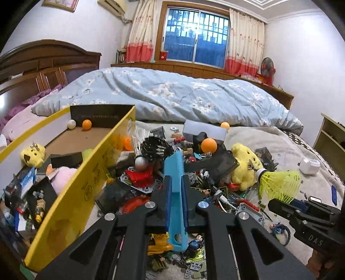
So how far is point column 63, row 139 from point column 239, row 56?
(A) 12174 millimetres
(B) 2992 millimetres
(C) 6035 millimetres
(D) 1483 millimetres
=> B
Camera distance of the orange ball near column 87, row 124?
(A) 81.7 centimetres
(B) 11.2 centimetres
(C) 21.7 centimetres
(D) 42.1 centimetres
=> D
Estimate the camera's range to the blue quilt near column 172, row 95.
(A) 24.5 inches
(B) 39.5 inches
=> A
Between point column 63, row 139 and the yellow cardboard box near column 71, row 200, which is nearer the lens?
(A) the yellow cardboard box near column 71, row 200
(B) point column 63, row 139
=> A
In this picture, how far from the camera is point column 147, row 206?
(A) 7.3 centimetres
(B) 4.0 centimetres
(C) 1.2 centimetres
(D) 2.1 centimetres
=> A
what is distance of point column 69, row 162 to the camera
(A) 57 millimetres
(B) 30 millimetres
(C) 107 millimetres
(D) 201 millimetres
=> D
